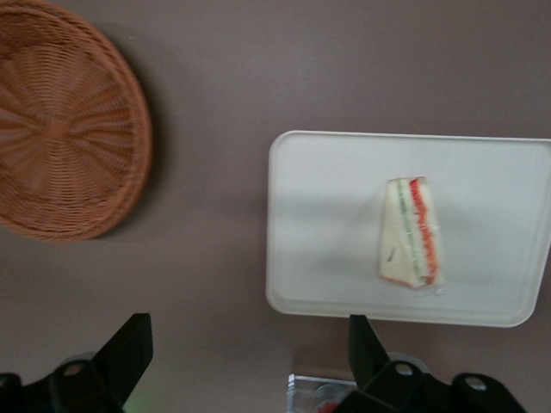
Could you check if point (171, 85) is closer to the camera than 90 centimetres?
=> yes
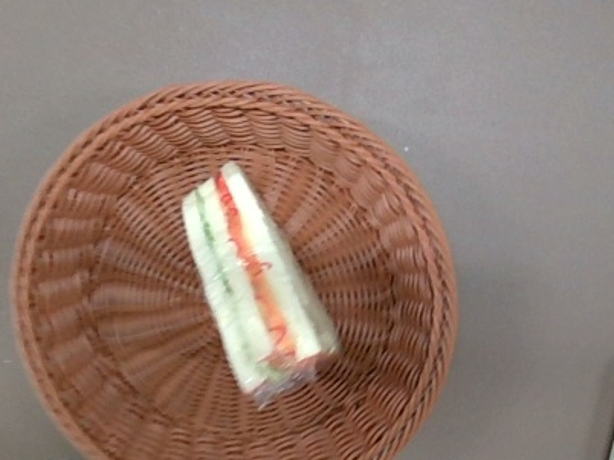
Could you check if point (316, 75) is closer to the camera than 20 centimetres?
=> no
